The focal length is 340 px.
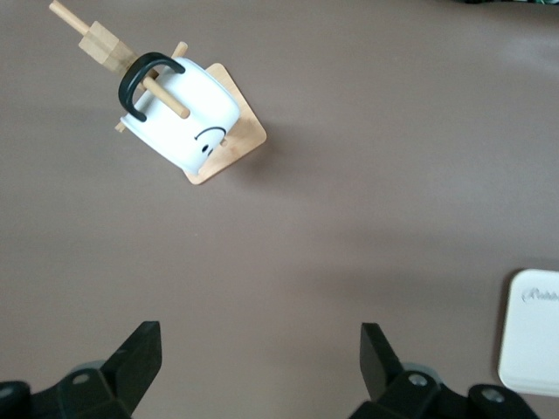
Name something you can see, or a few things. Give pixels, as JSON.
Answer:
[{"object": "cup", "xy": [188, 118]}]

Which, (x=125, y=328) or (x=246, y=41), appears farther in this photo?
(x=125, y=328)

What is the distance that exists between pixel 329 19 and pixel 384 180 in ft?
0.976

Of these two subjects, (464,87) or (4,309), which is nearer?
(464,87)

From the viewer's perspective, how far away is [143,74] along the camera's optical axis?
28.4 cm

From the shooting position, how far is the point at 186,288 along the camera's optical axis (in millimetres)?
628

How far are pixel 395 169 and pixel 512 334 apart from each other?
1.189ft

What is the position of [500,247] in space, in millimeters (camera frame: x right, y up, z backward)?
(388, -61, -598)

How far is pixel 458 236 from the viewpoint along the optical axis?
0.600m

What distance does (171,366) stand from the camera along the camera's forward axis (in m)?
0.637

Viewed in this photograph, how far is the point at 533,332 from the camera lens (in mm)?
599

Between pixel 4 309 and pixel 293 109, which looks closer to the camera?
pixel 293 109

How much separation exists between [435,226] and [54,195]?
2.305 ft

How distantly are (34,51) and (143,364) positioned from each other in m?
0.721

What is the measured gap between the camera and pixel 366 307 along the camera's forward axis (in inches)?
24.18

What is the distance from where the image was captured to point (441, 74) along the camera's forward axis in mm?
585

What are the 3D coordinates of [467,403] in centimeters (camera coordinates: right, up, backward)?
(5.4, -5.6, -9.8)

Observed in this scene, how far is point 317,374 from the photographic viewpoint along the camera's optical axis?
0.625m
